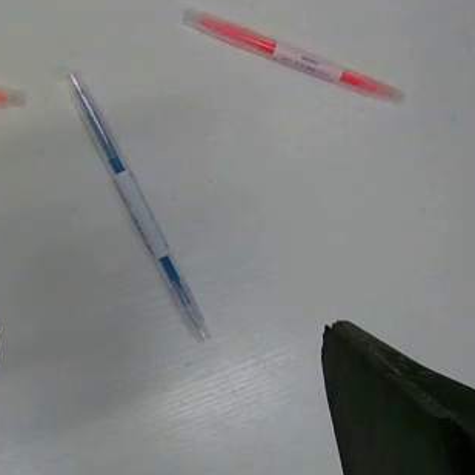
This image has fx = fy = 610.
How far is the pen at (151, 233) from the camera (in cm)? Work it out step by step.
True size ≈ 15.5 cm
Edges: (68, 72), (205, 339)
Size in pixels = √((205 - 68)² + (339 - 72)²) = 300 px
Distance = focal length × true size / size in pixels = 610 × 15.5 / 300 = 31.5 cm
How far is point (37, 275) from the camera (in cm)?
29.0
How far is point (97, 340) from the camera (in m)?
0.305
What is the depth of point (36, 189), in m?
0.288
